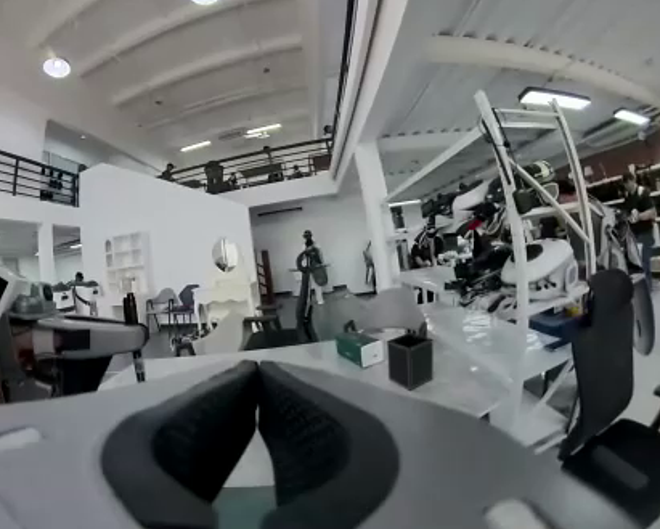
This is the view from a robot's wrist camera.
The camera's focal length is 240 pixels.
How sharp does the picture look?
Rather soft and slightly blurry
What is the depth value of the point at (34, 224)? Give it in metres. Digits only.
2.44
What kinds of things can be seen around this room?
There are chairs, tables, white metal racks full of equipment, a round mirror, ceiling lights and an upper level with railings.
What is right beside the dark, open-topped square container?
A small green and white box sits next to it on the table.
